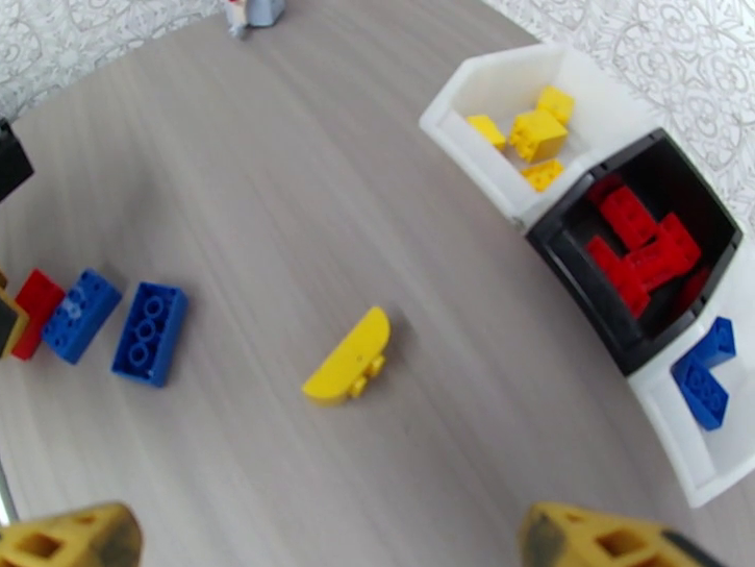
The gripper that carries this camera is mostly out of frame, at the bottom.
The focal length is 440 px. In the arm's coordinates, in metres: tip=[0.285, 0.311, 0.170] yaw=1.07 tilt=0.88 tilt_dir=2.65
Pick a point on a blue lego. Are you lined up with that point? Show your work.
Blue lego: pixel (157, 311)
Going straight down, the gripper lands at: (342, 511)
Offset right in the image ≈ -0.122 m
Offset up in the image ≈ 0.123 m
Image right, in the arm's axes = (cos(yaw), sin(yaw)) = (cos(1.07), sin(1.07)) = (0.480, 0.877)
Image up, in the arm's axes = (-sin(yaw), cos(yaw)) = (-0.877, 0.480)
Move = offset right × image right + offset up × image up = -0.122 × (0.480, 0.877) + 0.123 × (-0.877, 0.480) = (-0.166, -0.048) m
Goal = tip + move = (0.285, 0.311) + (-0.166, -0.048) = (0.119, 0.263) m
Distance to move = √((-0.166)² + (-0.048)²) = 0.173 m
Lined up (within 0.02 m)? 0.173 ≥ 0.02, so no
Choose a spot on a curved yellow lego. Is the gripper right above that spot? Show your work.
Curved yellow lego: pixel (357, 360)
Going straight down, the gripper lands at: (342, 511)
Offset right in the image ≈ 0.009 m
Offset up in the image ≈ 0.084 m
Image right, in the arm's axes = (cos(yaw), sin(yaw)) = (cos(1.07), sin(1.07)) = (0.480, 0.877)
Image up, in the arm's axes = (-sin(yaw), cos(yaw)) = (-0.877, 0.480)
Move = offset right × image right + offset up × image up = 0.009 × (0.480, 0.877) + 0.084 × (-0.877, 0.480) = (-0.069, 0.048) m
Goal = tip + move = (0.285, 0.311) + (-0.069, 0.048) = (0.216, 0.359) m
Distance to move = √((-0.069)² + 0.048²) = 0.084 m
Lined up (within 0.02 m)? 0.084 ≥ 0.02, so no
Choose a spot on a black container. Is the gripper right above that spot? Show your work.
Black container: pixel (652, 166)
Going straight down, the gripper lands at: (342, 511)
Offset right in the image ≈ 0.276 m
Offset up in the image ≈ 0.241 m
Image right, in the arm's axes = (cos(yaw), sin(yaw)) = (cos(1.07), sin(1.07)) = (0.480, 0.877)
Image up, in the arm's axes = (-sin(yaw), cos(yaw)) = (-0.877, 0.480)
Move = offset right × image right + offset up × image up = 0.276 × (0.480, 0.877) + 0.241 × (-0.877, 0.480) = (-0.079, 0.358) m
Goal = tip + move = (0.285, 0.311) + (-0.079, 0.358) = (0.206, 0.669) m
Distance to move = √((-0.079)² + 0.358²) = 0.367 m
Lined up (within 0.02 m)? 0.367 ≥ 0.02, so no
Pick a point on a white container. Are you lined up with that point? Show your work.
White container: pixel (499, 84)
Going straight down, the gripper lands at: (342, 511)
Offset right in the image ≈ 0.134 m
Offset up in the image ≈ 0.305 m
Image right, in the arm's axes = (cos(yaw), sin(yaw)) = (cos(1.07), sin(1.07)) = (0.480, 0.877)
Image up, in the arm's axes = (-sin(yaw), cos(yaw)) = (-0.877, 0.480)
Move = offset right × image right + offset up × image up = 0.134 × (0.480, 0.877) + 0.305 × (-0.877, 0.480) = (-0.203, 0.264) m
Goal = tip + move = (0.285, 0.311) + (-0.203, 0.264) = (0.082, 0.575) m
Distance to move = √((-0.203)² + 0.264²) = 0.333 m
Lined up (within 0.02 m)? 0.333 ≥ 0.02, so no
